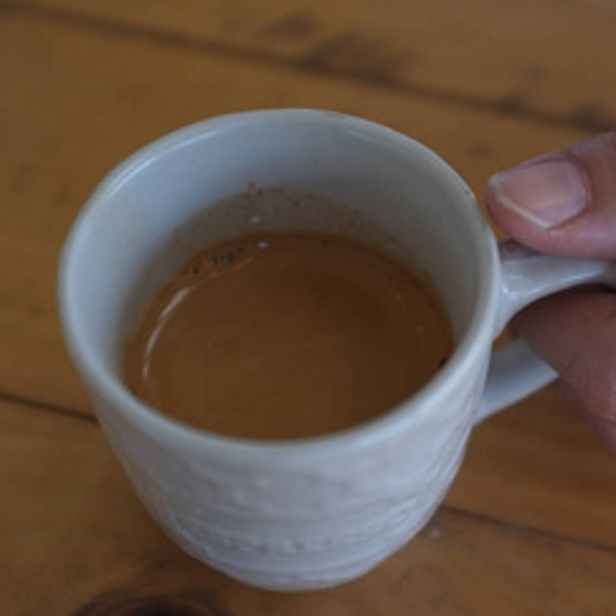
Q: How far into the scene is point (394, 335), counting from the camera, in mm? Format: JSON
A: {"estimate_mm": 368}
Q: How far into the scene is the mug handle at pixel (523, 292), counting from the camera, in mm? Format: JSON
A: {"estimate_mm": 333}
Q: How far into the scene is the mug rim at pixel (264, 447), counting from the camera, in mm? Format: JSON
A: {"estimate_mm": 295}
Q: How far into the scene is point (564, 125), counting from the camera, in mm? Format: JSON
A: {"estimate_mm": 433}
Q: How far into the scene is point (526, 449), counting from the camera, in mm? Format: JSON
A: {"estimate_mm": 383}
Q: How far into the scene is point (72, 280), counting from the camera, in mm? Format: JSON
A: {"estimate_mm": 318}
